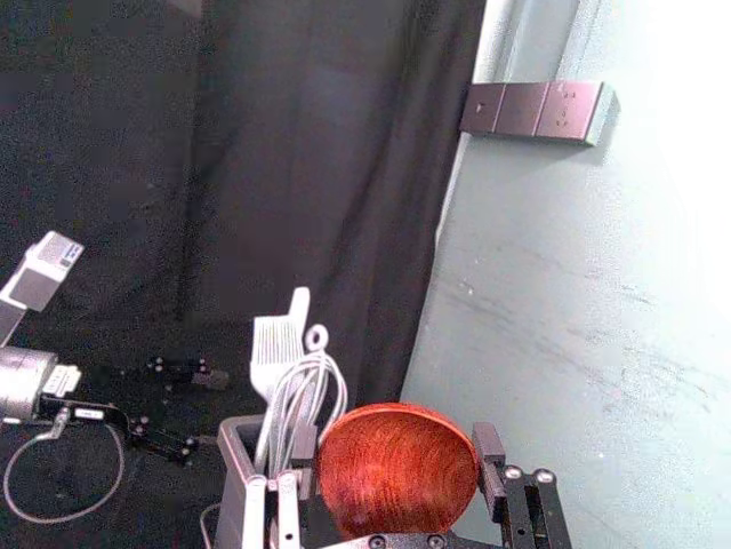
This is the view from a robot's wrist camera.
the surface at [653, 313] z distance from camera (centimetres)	62.1
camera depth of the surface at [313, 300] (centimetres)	94.8
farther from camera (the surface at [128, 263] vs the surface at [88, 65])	surface at [128, 263]
